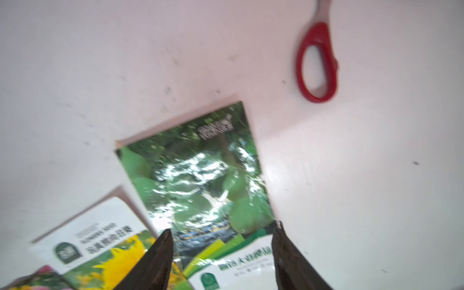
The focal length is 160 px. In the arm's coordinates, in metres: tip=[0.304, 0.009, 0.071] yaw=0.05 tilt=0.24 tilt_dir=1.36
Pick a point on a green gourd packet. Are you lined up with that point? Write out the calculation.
Green gourd packet: pixel (200, 176)
Where the gripper would land: (221, 185)
Offset right in the picture ≈ -0.020 m
Offset up in the picture ≈ 0.009 m
Picture right, in the arm's axes = (cos(yaw), sin(yaw)) = (cos(0.05), sin(0.05)) = (0.999, 0.050)
Picture up, in the arm's axes = (-sin(yaw), cos(yaw)) = (-0.050, 0.999)
Move = offset right × picture right + offset up × picture up = -0.020 × (0.999, 0.050) + 0.009 × (-0.050, 0.999) = (-0.020, 0.008) m
New position = tip + move = (0.304, 0.009) + (-0.020, 0.008) = (0.284, 0.017) m
Length of the move = √((-0.020)² + 0.008²) = 0.022 m
Lined up (within 0.02 m)? 0.022 ≥ 0.02, so no
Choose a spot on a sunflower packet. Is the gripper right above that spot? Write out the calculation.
Sunflower packet: pixel (107, 250)
Where the gripper would land: (221, 185)
Offset right in the picture ≈ -0.119 m
Offset up in the picture ≈ -0.068 m
Picture right, in the arm's axes = (cos(yaw), sin(yaw)) = (cos(0.05), sin(0.05)) = (0.999, 0.050)
Picture up, in the arm's axes = (-sin(yaw), cos(yaw)) = (-0.050, 0.999)
Move = offset right × picture right + offset up × picture up = -0.119 × (0.999, 0.050) + (-0.068) × (-0.050, 0.999) = (-0.115, -0.074) m
New position = tip + move = (0.304, 0.009) + (-0.115, -0.074) = (0.189, -0.065) m
Length of the move = √((-0.115)² + (-0.074)²) = 0.137 m
Lined up (within 0.02 m)? 0.137 ≥ 0.02, so no
